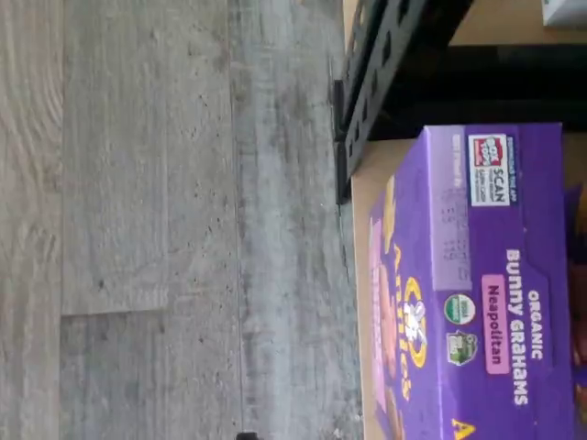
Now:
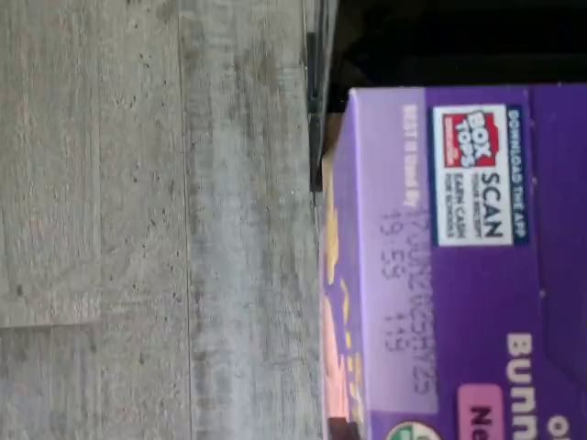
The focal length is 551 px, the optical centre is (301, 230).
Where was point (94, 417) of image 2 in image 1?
[162, 386]
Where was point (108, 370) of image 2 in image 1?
[174, 348]
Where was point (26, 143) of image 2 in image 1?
[107, 165]
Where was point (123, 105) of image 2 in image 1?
[186, 136]
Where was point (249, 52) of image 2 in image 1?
[287, 94]
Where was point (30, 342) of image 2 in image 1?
[110, 325]
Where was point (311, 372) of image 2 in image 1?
[338, 349]
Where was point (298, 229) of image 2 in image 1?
[326, 234]
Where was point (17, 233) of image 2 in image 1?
[100, 237]
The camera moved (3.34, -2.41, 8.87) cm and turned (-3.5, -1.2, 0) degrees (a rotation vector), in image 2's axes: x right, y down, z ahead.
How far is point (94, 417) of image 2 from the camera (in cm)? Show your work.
In image 1: (162, 386)
Lens distortion: small
Corrected for the turn = (162, 386) rotated by (3.5, 1.2, 0) degrees = (176, 350)
Parallax in x = 176 - 94 = 82 px
Pixels from centre = 176 - 301 = -125 px
Depth = (focal length · move right - pixels from centre · move ahead) / parallax = (551 · 3.34 - (-125) · 8.87) / 82 = (1840.34 - (-1108.75)) / 82 = 2949.09 / 82 = 36.0 cm
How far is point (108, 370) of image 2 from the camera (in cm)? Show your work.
In image 1: (174, 348)
Lens distortion: small
Corrected for the turn = (174, 348) rotated by (3.5, 1.2, 0) degrees = (187, 313)
Parallax in x = 187 - 108 = 79 px
Pixels from centre = 187 - 301 = -114 px
Depth = (focal length · move right - pixels from centre · move ahead) / parallax = (551 · 3.34 - (-114) · 8.87) / 79 = (1840.34 - (-1011.18)) / 79 = 2851.52 / 79 = 36.1 cm
